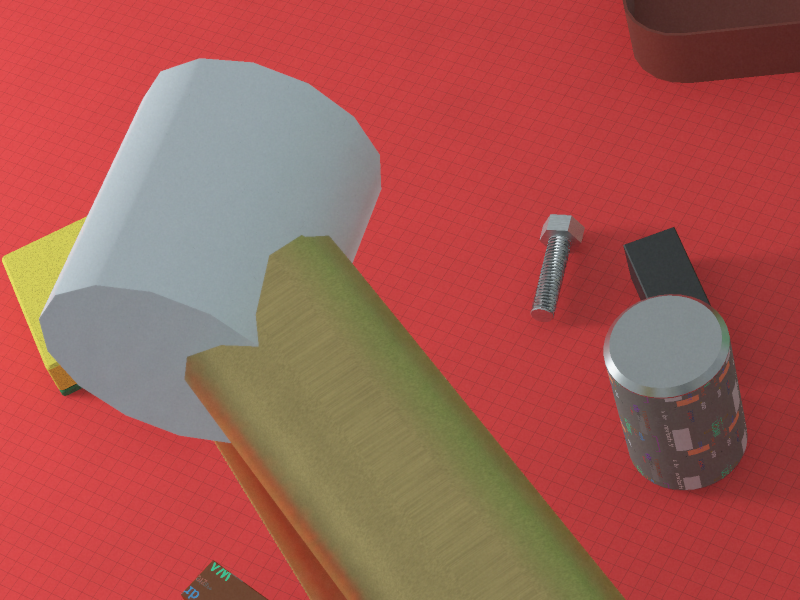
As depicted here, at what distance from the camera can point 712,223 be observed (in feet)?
4.936

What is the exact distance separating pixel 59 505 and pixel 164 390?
22.71 inches

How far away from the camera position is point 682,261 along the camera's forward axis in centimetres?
144.4

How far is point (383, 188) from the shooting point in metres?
1.588

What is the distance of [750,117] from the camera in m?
1.552

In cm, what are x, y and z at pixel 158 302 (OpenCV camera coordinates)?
(-9.3, 0.1, 87.4)

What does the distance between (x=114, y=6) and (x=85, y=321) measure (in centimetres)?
89.5

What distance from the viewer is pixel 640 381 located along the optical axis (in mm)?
1308

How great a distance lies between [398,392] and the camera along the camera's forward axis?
86.3 centimetres

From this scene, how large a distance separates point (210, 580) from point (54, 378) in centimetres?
26.4

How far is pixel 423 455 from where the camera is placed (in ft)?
2.773

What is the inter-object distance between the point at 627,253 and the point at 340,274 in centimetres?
58.4

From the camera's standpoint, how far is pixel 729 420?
134.6cm

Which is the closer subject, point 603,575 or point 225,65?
point 603,575

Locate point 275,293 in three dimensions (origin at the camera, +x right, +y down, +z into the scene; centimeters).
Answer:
(-4.9, -0.3, 88.6)

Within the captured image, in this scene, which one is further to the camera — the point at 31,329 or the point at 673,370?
the point at 31,329
